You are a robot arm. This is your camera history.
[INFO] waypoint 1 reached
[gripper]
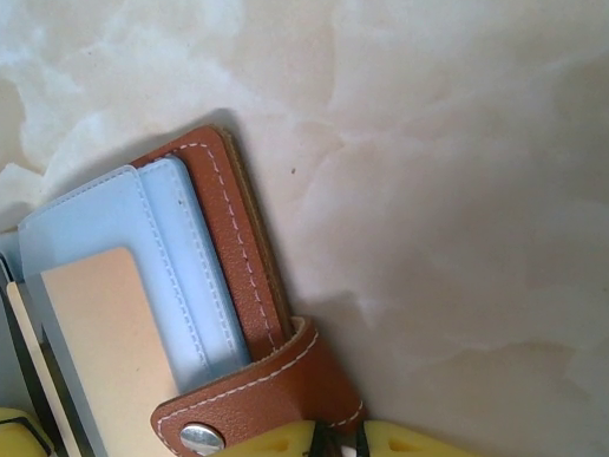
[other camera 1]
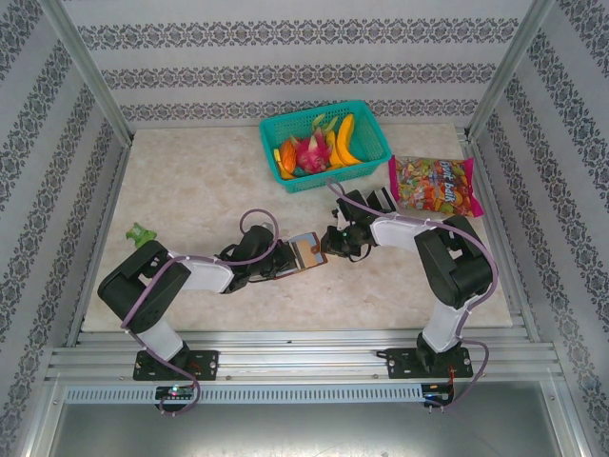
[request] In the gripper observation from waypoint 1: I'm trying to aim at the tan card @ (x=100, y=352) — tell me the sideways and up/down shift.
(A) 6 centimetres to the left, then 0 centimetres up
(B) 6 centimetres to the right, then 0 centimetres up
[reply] A
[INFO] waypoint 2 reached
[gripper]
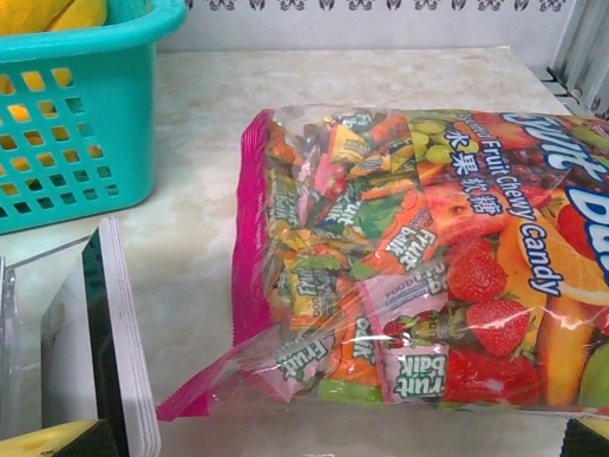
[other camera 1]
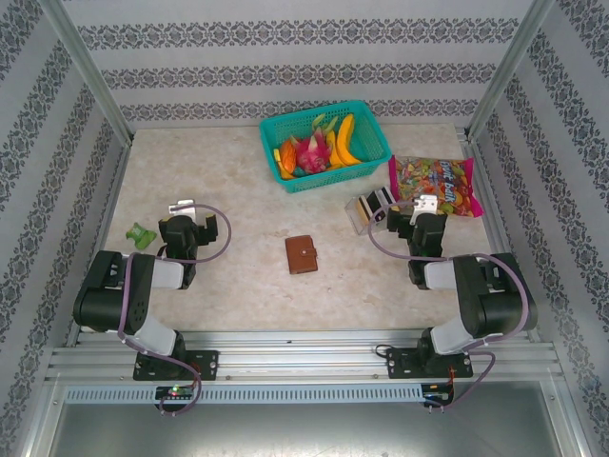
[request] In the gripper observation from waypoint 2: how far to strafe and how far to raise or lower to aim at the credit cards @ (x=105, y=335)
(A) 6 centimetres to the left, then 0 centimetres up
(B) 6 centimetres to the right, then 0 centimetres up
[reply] A
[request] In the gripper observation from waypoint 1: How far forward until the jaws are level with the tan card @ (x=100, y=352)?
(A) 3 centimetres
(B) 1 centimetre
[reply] A
